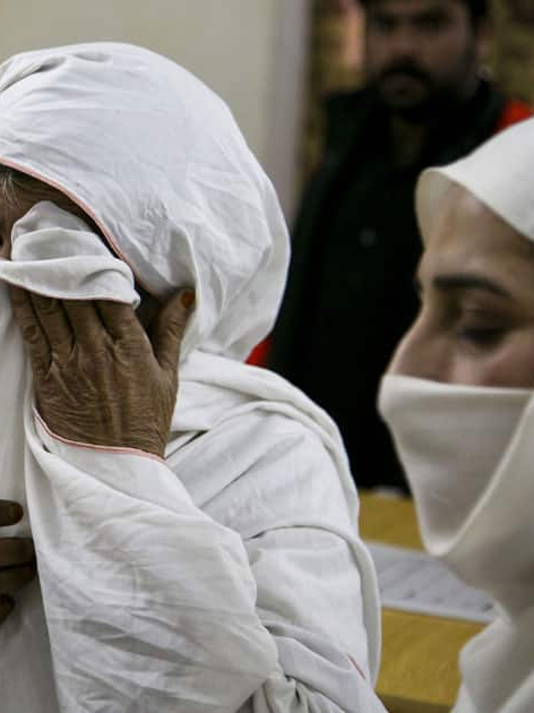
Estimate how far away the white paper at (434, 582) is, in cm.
203.5
